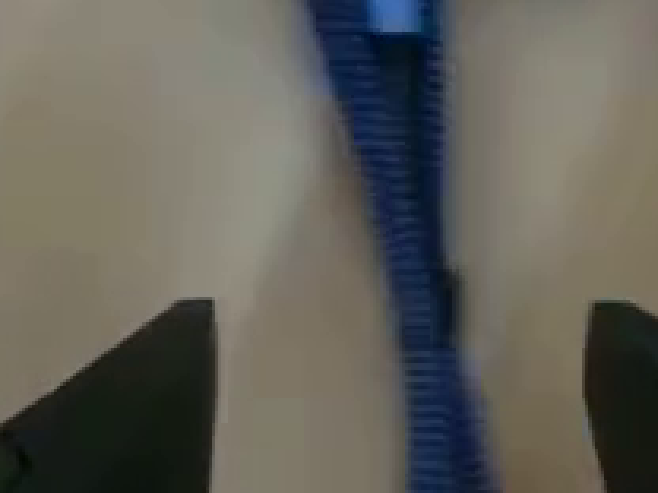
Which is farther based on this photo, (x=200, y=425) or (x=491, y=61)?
(x=491, y=61)

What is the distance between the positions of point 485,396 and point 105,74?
0.276 ft

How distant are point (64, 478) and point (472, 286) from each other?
0.12 metres

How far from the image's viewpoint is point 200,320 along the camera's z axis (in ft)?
0.33

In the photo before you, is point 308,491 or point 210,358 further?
point 308,491

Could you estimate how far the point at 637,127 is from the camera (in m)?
0.18

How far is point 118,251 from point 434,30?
0.06 m

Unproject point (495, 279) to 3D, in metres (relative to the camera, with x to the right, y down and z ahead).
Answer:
(0.029, 0.005, 0.179)

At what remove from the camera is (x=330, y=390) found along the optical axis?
17.3cm

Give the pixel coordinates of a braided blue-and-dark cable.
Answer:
(406,235)

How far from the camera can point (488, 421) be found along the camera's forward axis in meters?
0.18

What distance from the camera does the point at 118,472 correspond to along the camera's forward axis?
7.1cm

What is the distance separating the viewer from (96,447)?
7.3 centimetres

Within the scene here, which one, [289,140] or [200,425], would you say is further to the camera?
[289,140]

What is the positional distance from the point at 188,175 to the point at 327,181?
0.076 feet

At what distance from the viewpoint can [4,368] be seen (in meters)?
0.16

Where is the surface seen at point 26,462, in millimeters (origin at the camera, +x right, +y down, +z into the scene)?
(-20, 14, 70)

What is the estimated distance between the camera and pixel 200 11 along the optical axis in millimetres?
163
